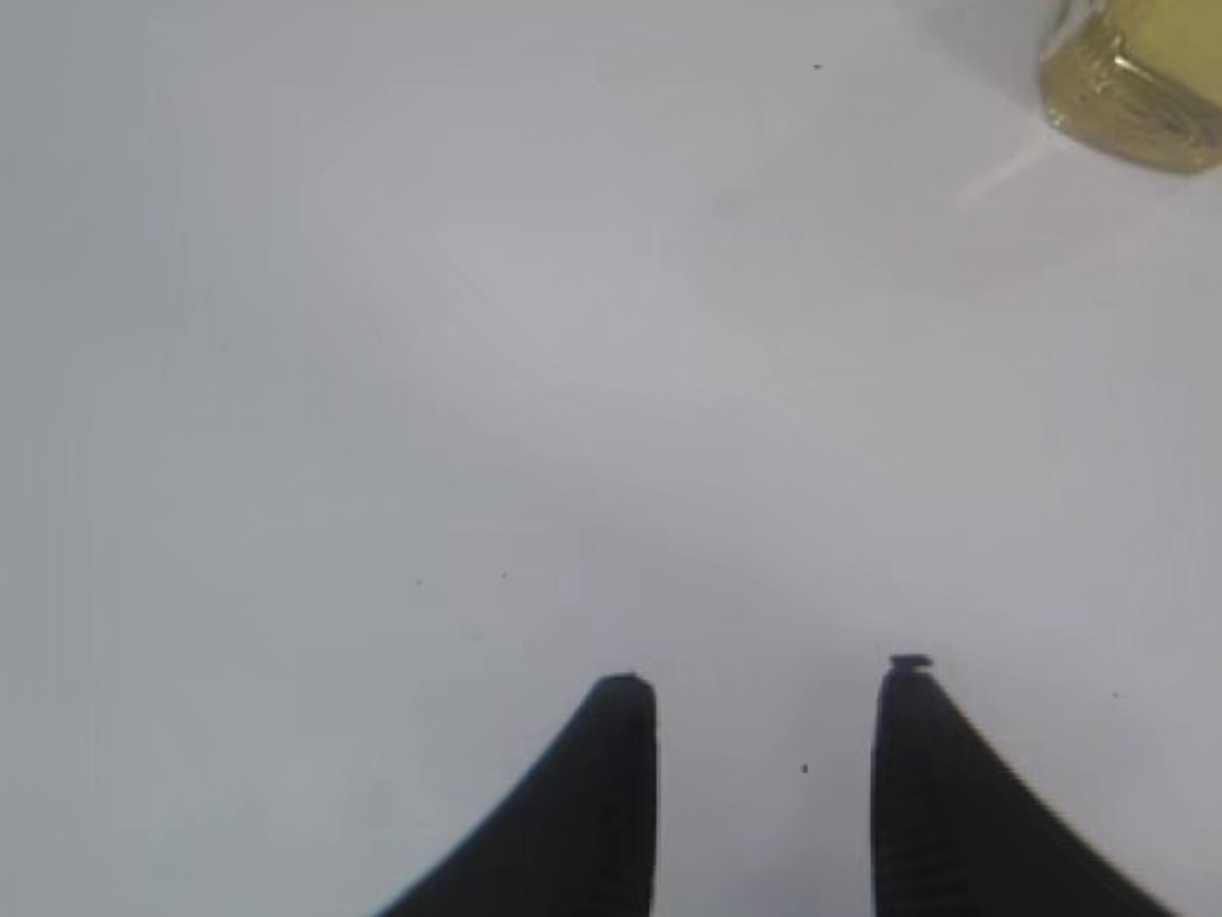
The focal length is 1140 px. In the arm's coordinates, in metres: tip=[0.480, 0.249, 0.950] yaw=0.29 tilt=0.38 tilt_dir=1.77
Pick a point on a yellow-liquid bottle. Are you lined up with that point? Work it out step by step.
Yellow-liquid bottle: at (1192, 45)
Spot straight below the gripper: (732, 580)
Gap right in the picture ≈ 0.100 m
Gap up in the picture ≈ 0.125 m
Picture right, in the arm's axes = (cos(yaw), sin(yaw)) = (cos(0.29), sin(0.29)) = (0.958, 0.286)
Picture up, in the arm's axes = (-sin(yaw), cos(yaw)) = (-0.286, 0.958)
Move = gap right * picture right + gap up * picture up = 0.100 * (0.958, 0.286) + 0.125 * (-0.286, 0.958) = (0.060, 0.148) m
Goal = tip + move = (0.480, 0.249) + (0.060, 0.148) = (0.540, 0.397) m
Length of the move = sqrt(0.060^2 + 0.148^2) = 0.160 m
Lined up (within 0.02 m)? 0.160 >= 0.02, so no
